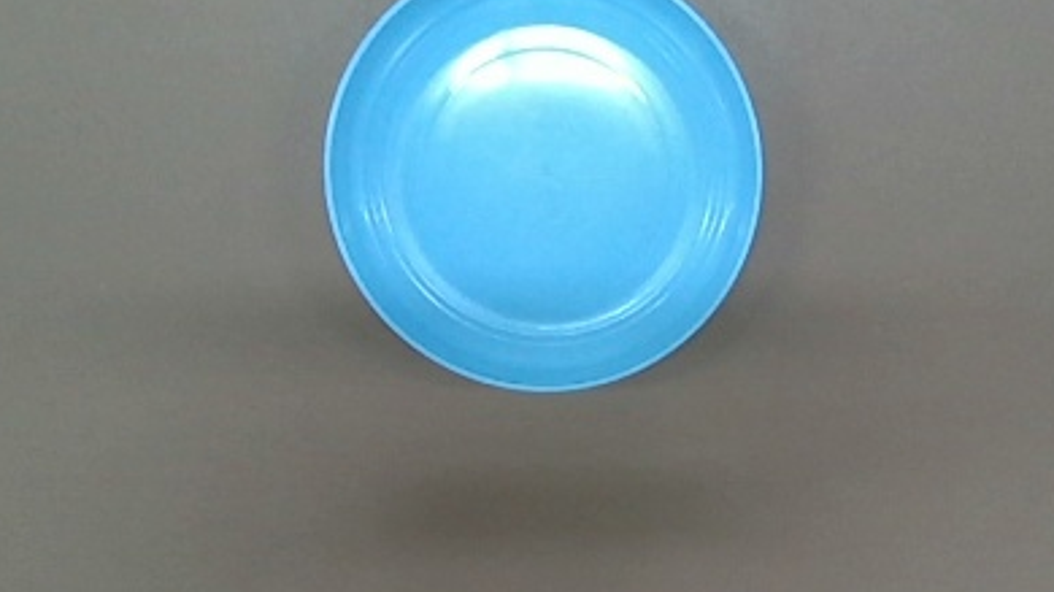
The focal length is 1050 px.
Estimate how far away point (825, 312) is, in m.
0.52
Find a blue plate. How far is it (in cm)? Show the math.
Pixel: (541, 168)
Edge pixels: (322, 170), (763, 170)
Span in the image = 763 - 322 = 441 px
Physical span ≈ 19.9 cm
Distance = focal length · physical span / span in the image = 1050 · 19.9 / 441 = 47.4 cm
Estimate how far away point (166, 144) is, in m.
0.48
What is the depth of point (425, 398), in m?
0.52
